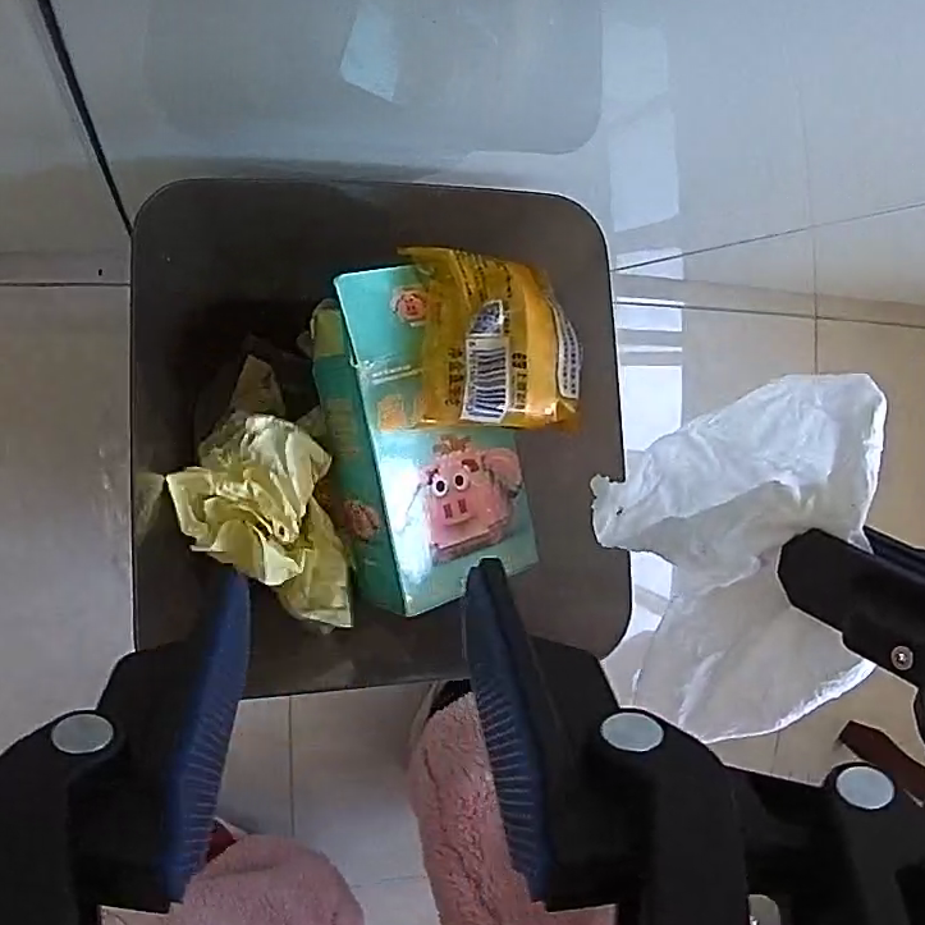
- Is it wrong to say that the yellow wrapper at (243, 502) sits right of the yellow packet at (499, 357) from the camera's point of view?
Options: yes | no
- yes
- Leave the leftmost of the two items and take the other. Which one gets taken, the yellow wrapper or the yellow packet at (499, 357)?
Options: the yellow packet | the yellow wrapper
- the yellow packet
